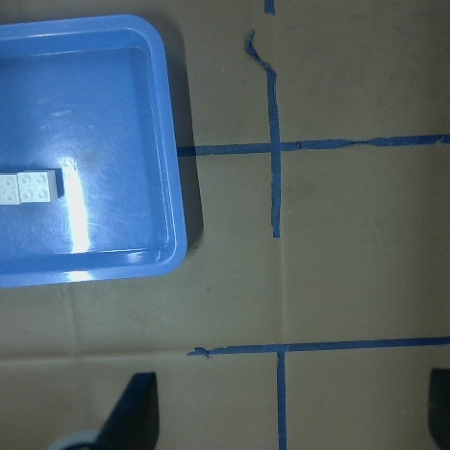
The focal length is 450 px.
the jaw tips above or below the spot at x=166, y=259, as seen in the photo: Below.
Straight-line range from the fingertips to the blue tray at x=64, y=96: 0.417 metres.
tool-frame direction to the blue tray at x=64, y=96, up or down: Up.
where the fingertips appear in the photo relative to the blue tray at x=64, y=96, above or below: Below.
